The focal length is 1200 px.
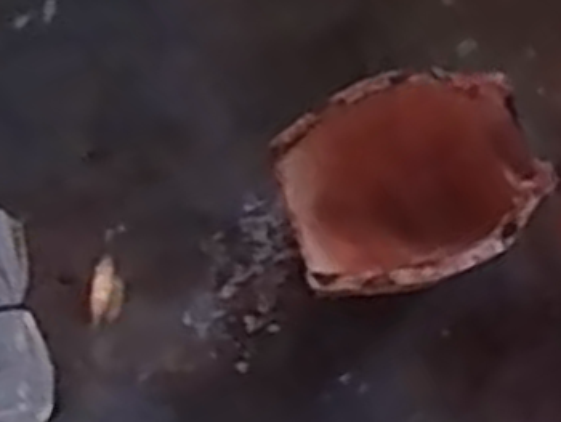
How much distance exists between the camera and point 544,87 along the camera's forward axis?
65.00 inches

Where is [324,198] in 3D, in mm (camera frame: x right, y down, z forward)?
(57, -17, 1550)

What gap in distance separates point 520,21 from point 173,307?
622 millimetres

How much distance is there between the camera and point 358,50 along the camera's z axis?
171.0 centimetres

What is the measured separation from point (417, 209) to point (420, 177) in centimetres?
4.4

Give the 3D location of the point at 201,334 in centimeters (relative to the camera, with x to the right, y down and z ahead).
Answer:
(-10.2, 15.9, 156.0)

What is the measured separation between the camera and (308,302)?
154.3 cm

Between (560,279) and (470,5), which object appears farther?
(470,5)

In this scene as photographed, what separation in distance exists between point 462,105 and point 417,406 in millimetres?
387

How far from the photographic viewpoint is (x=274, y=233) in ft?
5.263

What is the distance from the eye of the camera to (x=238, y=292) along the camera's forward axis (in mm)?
1574

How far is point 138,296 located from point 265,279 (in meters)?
0.169

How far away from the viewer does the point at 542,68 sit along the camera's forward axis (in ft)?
5.343

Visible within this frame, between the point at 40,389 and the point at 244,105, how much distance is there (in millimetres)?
471

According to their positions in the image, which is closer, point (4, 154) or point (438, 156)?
point (438, 156)

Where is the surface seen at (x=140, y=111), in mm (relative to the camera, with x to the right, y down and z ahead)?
(-190, -135, 1674)

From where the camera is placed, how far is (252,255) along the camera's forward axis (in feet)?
5.246

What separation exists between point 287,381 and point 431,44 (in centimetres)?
52.8

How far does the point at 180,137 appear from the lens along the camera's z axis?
5.611 ft

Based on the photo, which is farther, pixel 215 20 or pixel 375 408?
pixel 215 20

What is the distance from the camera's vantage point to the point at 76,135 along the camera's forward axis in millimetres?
1709
